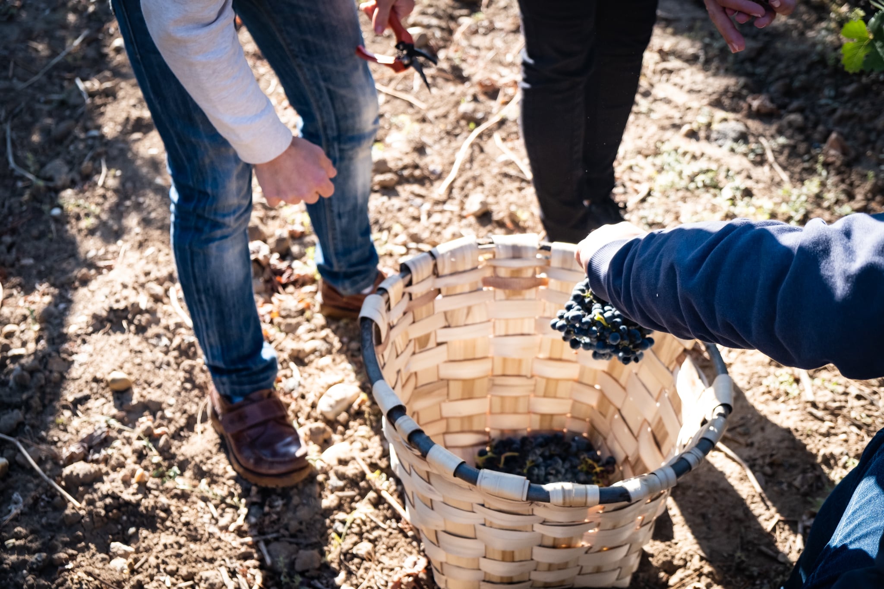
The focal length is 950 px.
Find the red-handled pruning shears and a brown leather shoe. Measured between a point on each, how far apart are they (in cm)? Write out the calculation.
Red-handled pruning shears: pixel (401, 49), depth ≈ 168.2 cm
Brown leather shoe: pixel (260, 438), depth ≈ 172.2 cm
Gap across the image ≈ 74.0 cm
Depth gap = 172.2 - 168.2 = 4.0 cm
Distance = √(gap across the image² + depth gap²) = √(74.0² + 4.0²) = 74.1 cm
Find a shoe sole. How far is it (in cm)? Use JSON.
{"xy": [253, 474], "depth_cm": 171.4}
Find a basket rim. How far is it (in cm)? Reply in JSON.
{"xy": [542, 491], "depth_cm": 131.6}
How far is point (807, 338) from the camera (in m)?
1.103
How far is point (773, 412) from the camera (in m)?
1.823
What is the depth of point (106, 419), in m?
1.804
